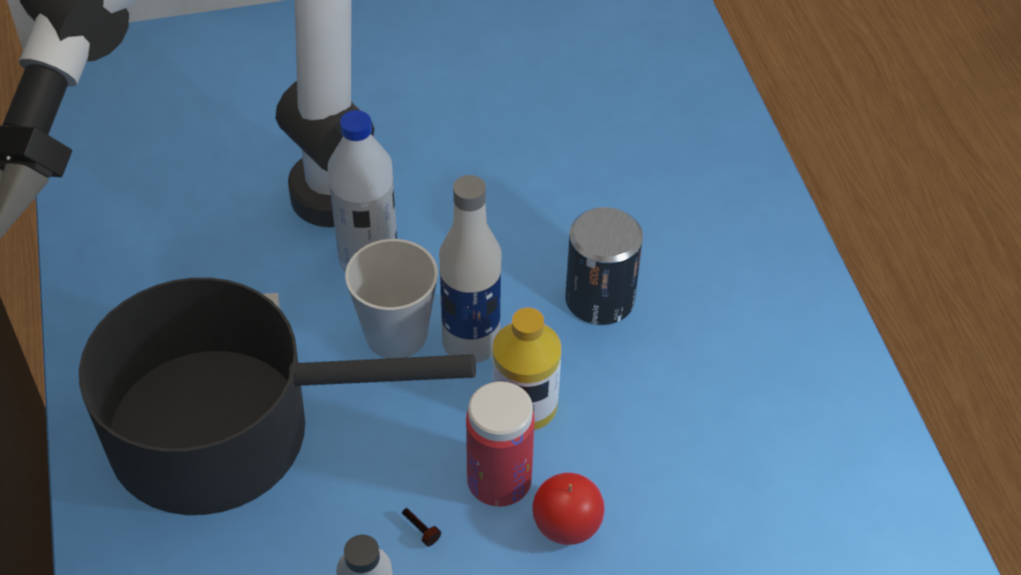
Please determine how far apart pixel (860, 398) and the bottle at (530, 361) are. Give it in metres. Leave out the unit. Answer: 0.35
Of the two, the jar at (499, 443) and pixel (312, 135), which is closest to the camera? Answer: jar at (499, 443)
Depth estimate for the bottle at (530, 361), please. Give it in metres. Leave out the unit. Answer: 1.38
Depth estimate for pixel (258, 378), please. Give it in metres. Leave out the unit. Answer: 1.48
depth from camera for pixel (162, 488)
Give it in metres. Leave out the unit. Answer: 1.35
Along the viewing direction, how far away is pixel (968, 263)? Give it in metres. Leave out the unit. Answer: 2.80
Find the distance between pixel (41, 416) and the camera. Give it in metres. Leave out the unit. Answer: 2.34
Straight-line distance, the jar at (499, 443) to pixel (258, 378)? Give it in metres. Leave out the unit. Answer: 0.30
